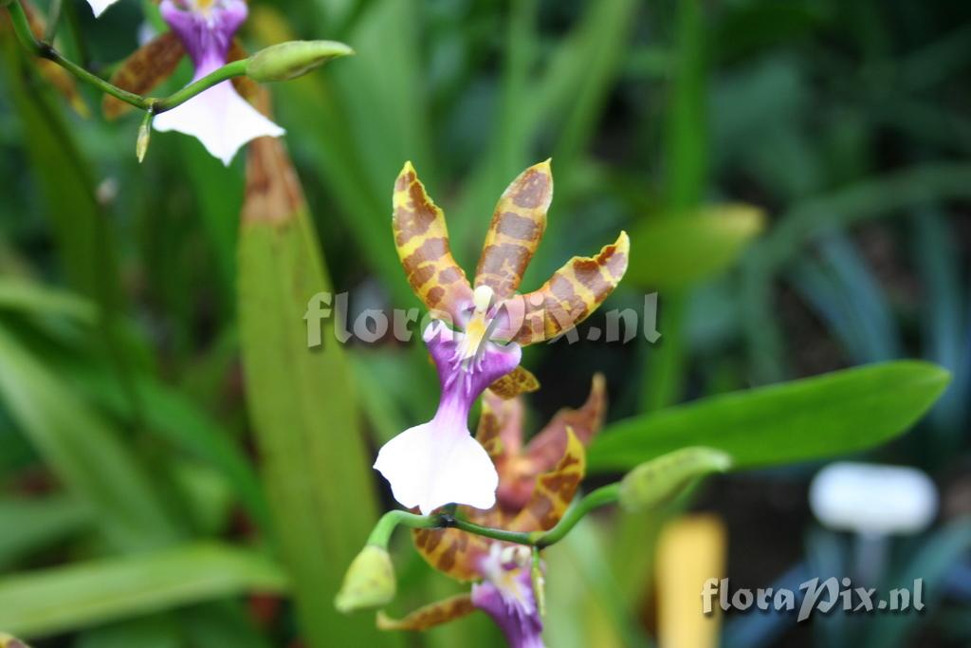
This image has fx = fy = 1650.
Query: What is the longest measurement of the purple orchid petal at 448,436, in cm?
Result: approx. 3.3 cm
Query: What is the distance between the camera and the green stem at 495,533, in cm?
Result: approx. 30.7 cm
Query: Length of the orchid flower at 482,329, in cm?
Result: approx. 6.8 cm
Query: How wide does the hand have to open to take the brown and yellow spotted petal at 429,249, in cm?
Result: approx. 0.9 cm
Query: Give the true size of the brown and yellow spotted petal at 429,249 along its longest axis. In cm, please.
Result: approx. 3.0 cm
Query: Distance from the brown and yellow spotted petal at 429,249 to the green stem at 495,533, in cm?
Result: approx. 5.4 cm
